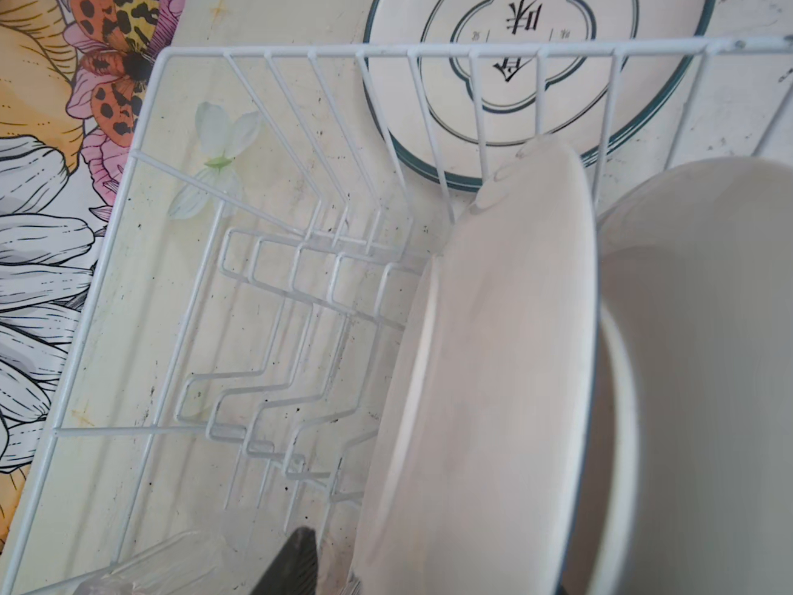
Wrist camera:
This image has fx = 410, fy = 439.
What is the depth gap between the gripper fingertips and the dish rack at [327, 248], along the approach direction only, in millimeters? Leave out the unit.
231
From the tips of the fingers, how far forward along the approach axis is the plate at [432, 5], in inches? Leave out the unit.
10.7
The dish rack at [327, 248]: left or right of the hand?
left
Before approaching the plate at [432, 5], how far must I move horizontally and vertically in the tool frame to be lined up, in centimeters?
right by 2.1; up by 14.1
